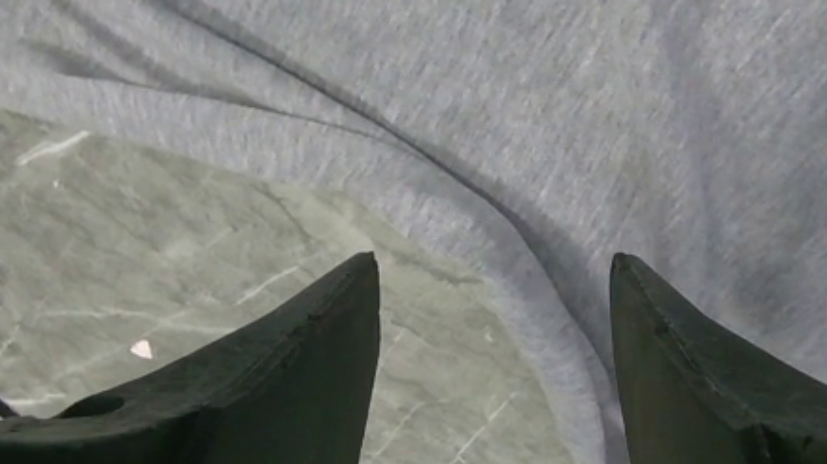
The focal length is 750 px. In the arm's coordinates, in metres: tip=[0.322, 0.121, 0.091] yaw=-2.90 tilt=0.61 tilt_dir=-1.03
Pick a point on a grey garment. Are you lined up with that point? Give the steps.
Grey garment: pixel (737, 8)
Spot straight below the gripper: (556, 165)
Offset right in the picture ≈ 0.049 m
Offset up in the picture ≈ 0.047 m
Picture right, in the arm's axes = (cos(yaw), sin(yaw)) = (cos(-2.90), sin(-2.90)) = (-0.971, -0.239)
Picture up, in the arm's axes = (-sin(yaw), cos(yaw)) = (0.239, -0.971)
Move = offset right × picture right + offset up × picture up = 0.049 × (-0.971, -0.239) + 0.047 × (0.239, -0.971) = (-0.036, -0.057) m
Goal = tip + move = (0.322, 0.121) + (-0.036, -0.057) = (0.286, 0.064) m
Distance to move = √((-0.036)² + (-0.057)²) = 0.067 m
Lined up (within 0.02 m)? 0.067 ≥ 0.02, so no
